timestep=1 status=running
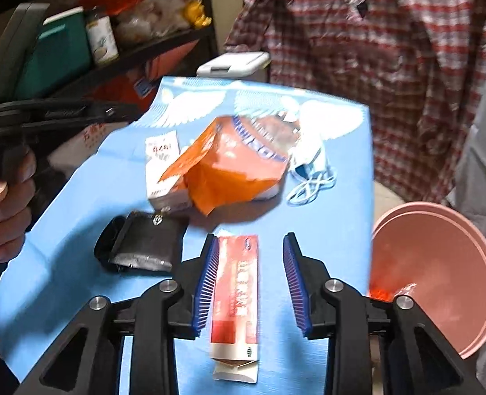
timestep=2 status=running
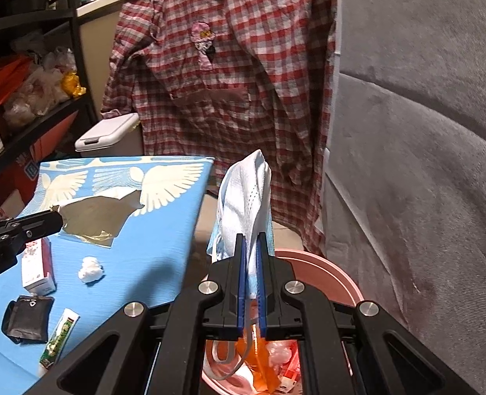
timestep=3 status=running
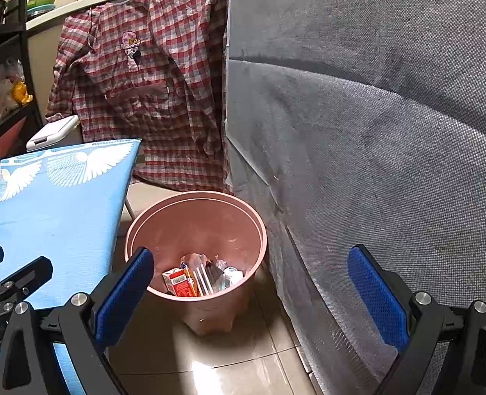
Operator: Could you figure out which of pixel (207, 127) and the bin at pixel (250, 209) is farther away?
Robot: pixel (207, 127)
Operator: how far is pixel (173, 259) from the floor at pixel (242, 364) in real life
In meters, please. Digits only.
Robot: 0.297
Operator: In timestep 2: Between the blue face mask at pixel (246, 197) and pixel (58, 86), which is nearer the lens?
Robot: blue face mask at pixel (246, 197)
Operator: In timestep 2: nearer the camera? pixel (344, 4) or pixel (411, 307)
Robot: pixel (411, 307)
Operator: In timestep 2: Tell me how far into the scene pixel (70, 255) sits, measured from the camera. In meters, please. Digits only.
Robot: 0.328
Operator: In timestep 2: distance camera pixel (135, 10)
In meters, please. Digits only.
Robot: 0.580
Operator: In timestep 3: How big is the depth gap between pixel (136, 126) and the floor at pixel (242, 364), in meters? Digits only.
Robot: 0.389
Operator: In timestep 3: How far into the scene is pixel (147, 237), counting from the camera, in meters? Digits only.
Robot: 0.459
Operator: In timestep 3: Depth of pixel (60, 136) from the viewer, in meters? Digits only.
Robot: 0.658
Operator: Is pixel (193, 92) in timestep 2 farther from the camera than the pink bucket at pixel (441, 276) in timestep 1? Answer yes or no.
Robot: Yes.
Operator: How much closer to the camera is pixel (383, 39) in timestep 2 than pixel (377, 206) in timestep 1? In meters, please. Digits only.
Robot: 0.473
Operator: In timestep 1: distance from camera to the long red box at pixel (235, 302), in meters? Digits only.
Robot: 0.168
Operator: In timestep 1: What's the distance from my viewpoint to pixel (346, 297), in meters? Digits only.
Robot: 0.071
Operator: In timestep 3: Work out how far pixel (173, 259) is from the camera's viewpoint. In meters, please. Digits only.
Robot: 0.539
